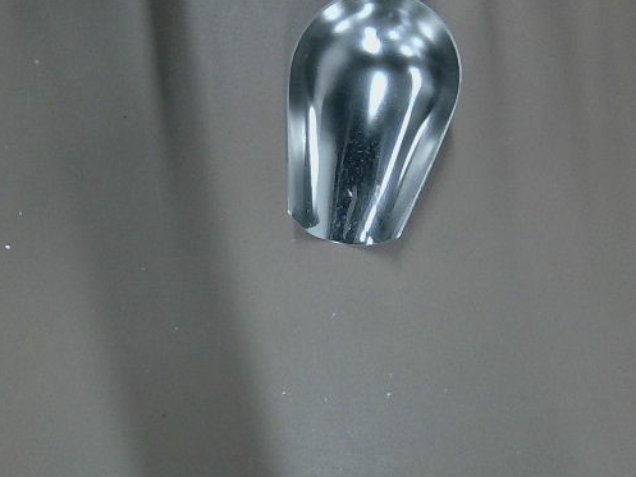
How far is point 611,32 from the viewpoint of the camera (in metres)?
0.37

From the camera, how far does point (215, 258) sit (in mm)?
375

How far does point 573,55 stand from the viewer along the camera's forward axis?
1.205ft

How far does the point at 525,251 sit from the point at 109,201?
0.868ft

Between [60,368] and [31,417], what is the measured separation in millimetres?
38

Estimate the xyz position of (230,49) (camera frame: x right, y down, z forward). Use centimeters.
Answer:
(-5.4, -11.8, 36.7)

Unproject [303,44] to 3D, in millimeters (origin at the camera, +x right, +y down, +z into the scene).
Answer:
(-8, -109, 332)

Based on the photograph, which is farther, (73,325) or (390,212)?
(73,325)

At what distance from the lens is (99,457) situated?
1.254ft

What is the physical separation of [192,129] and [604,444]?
0.33 metres

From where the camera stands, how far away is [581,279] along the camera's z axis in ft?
1.23

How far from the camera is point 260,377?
1.246 feet

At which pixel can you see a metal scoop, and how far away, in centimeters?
[371,137], 34.6 centimeters

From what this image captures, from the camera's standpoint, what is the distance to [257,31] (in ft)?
1.20

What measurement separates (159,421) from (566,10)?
36.4 centimetres

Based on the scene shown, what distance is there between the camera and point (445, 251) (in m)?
0.38
